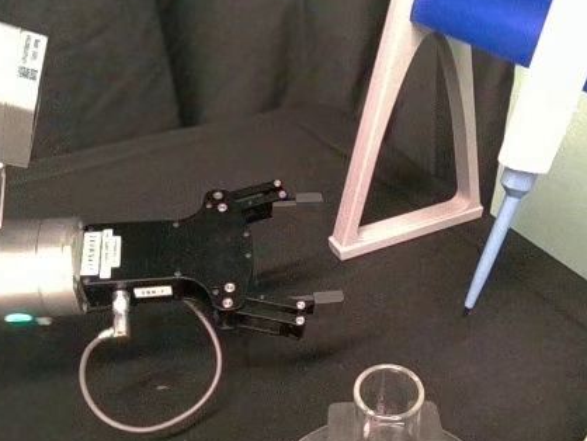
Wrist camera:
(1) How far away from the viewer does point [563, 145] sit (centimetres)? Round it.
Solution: 80
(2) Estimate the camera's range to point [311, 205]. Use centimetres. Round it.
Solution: 38
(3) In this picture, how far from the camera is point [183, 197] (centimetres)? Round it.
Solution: 62
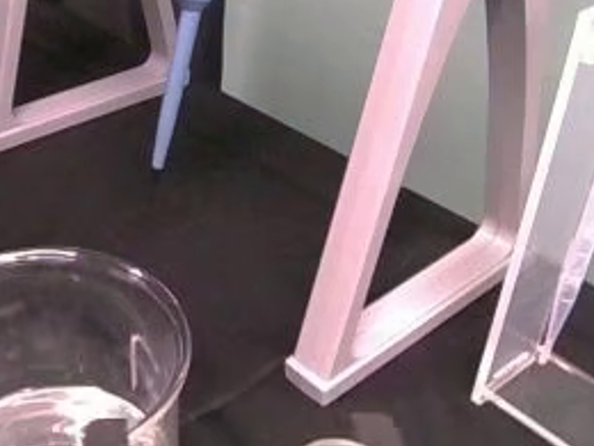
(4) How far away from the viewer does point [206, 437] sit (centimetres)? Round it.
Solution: 40
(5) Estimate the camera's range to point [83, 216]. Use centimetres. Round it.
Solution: 52
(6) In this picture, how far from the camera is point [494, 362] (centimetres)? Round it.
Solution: 42
